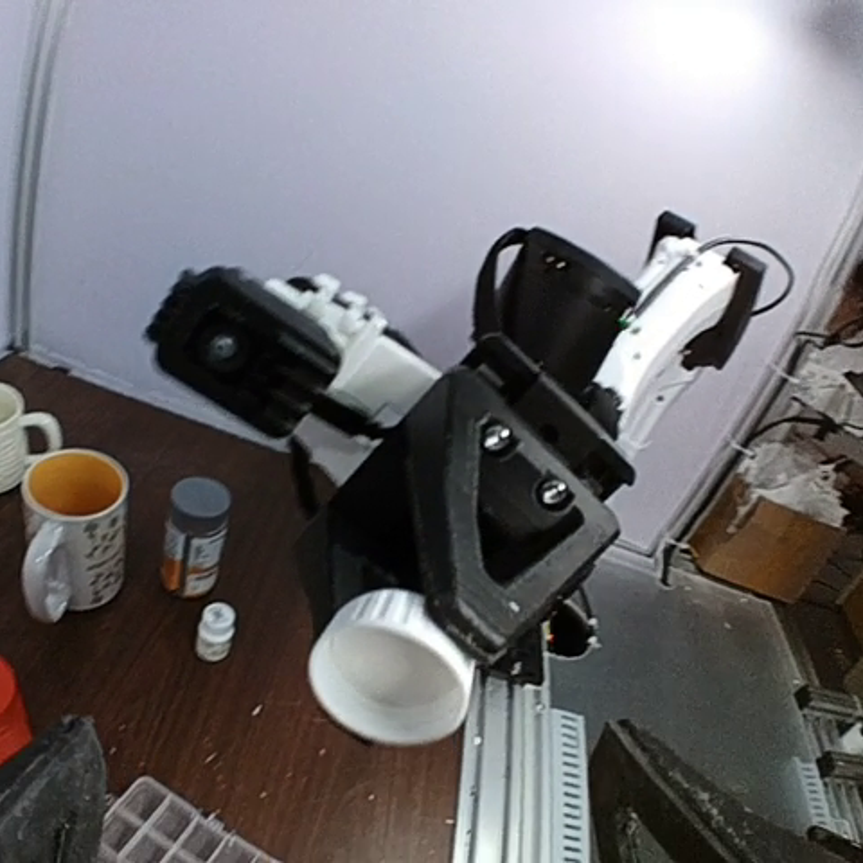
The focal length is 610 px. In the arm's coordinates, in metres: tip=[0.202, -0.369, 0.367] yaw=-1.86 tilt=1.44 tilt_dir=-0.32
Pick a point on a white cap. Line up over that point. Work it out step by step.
White cap: at (389, 675)
Where the gripper would land: below the image
Offset right in the image ≈ 0.006 m
Offset up in the image ≈ 0.015 m
Image right, in the arm's axes = (cos(yaw), sin(yaw)) = (cos(-1.86), sin(-1.86)) = (-0.285, -0.958)
Image up, in the arm's axes = (-sin(yaw), cos(yaw)) = (0.958, -0.285)
Move = offset right × image right + offset up × image up = 0.006 × (-0.285, -0.958) + 0.015 × (0.958, -0.285) = (0.013, -0.010) m
Target = tip + move = (0.202, -0.369) + (0.013, -0.010) = (0.215, -0.379) m
Distance to move = √(0.013² + (-0.010)²) = 0.016 m
Lined up already (within 0.02 m)? 0.016 < 0.02, so yes
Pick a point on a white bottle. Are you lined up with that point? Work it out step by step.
White bottle: at (216, 621)
Where the gripper would land: below the image
Offset right in the image ≈ -0.038 m
Offset up in the image ≈ 0.276 m
Image right, in the arm's axes = (cos(yaw), sin(yaw)) = (cos(-1.86), sin(-1.86)) = (-0.285, -0.958)
Image up, in the arm's axes = (-sin(yaw), cos(yaw)) = (0.958, -0.285)
Move = offset right × image right + offset up × image up = -0.038 × (-0.285, -0.958) + 0.276 × (0.958, -0.285) = (0.275, -0.042) m
Target = tip + move = (0.202, -0.369) + (0.275, -0.042) = (0.477, -0.411) m
Distance to move = √(0.275² + (-0.042)²) = 0.278 m
Lined up (within 0.02 m)? 0.278 ≥ 0.02, so no
